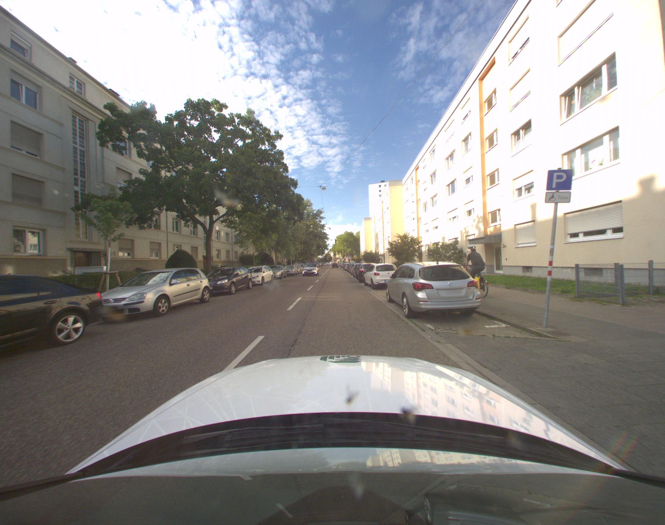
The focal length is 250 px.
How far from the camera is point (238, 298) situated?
35.3ft

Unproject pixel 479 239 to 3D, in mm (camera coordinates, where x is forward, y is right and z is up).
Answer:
(17372, 9921, 1521)

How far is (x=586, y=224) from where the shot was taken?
35.5ft

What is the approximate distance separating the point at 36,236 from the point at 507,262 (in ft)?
99.1

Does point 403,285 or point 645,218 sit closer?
point 403,285

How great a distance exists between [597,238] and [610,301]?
16.1ft

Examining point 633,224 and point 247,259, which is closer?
point 633,224

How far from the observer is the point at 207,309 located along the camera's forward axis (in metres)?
8.20

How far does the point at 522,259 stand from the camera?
48.0ft

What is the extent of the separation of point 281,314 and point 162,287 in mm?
3865

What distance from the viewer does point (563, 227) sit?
11797 mm

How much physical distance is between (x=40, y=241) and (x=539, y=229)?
98.3ft

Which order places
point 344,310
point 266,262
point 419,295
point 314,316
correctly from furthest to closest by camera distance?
point 266,262
point 344,310
point 314,316
point 419,295

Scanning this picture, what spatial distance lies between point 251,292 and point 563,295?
13.0 meters

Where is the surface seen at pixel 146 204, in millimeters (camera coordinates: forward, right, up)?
(16161, -12405, 3597)

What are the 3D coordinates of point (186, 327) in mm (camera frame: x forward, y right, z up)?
(5987, -3617, -1594)

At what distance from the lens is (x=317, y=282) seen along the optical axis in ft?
65.8

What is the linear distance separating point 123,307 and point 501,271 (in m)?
20.8

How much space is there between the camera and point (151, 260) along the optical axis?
81.8 ft

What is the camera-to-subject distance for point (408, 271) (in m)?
6.18

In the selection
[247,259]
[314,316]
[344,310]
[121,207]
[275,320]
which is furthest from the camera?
[247,259]

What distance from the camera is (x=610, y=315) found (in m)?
5.74

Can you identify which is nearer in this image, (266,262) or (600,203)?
(600,203)
